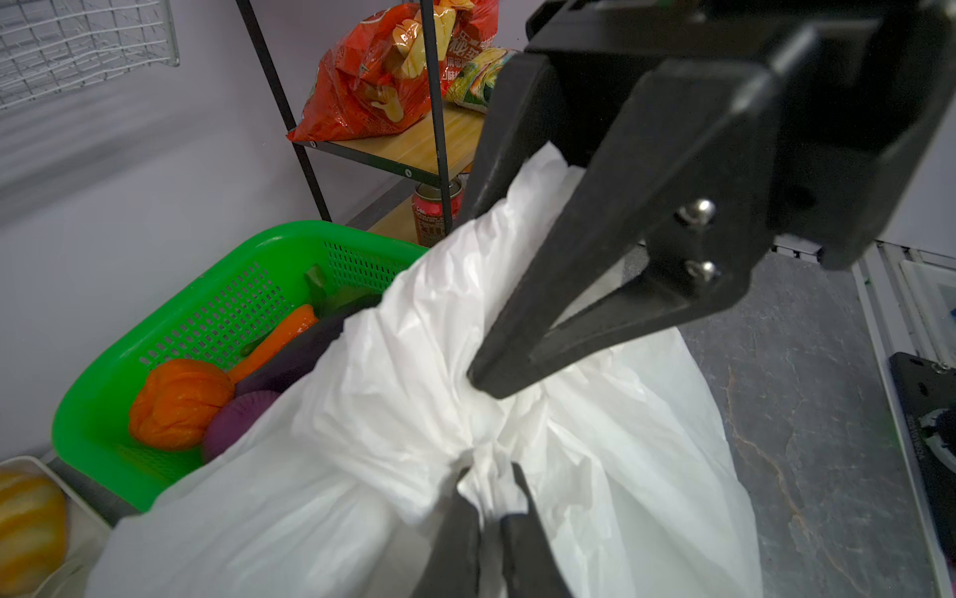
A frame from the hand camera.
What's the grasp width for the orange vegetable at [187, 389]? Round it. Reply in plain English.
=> Best guess: 6 cm.
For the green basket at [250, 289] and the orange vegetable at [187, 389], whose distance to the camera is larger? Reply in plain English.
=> That would be the green basket.
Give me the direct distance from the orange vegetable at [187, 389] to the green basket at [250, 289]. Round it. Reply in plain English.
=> Somewhere around 12 cm.
